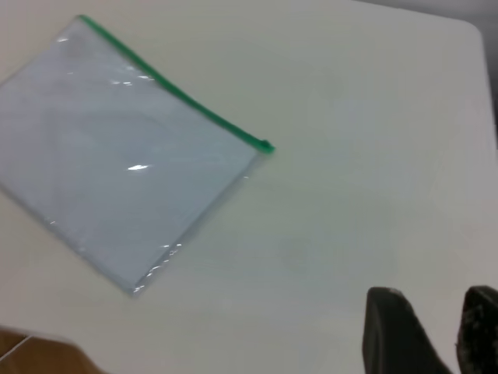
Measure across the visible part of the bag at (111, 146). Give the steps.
Real size ≈ 22.7 cm
Endpoints: (46, 224), (166, 82)
Size in pixels = √((166 - 46)² + (224 - 82)²) = 186 px
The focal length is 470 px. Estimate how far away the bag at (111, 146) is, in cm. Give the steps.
Distance = focal length × real size / size in pixels = 470 × 22.7 / 186 = 57.4 cm
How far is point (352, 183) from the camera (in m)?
0.545
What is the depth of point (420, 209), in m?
0.533
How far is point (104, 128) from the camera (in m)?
0.559
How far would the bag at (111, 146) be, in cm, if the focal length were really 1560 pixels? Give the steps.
Distance = focal length × real size / size in pixels = 1560 × 22.7 / 186 = 190.4 cm
